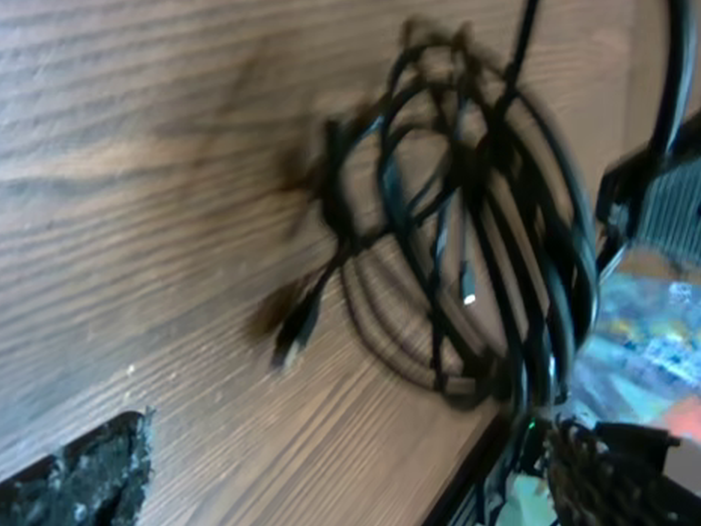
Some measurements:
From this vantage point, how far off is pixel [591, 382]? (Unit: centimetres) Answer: 110.7 cm
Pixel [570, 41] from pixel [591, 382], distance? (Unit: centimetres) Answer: 82.6 cm
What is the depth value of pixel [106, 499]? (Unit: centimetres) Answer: 8.0 cm
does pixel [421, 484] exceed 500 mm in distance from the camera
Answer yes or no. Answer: no
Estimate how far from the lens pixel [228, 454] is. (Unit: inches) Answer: 9.3 in
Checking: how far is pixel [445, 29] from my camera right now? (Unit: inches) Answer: 13.2 in
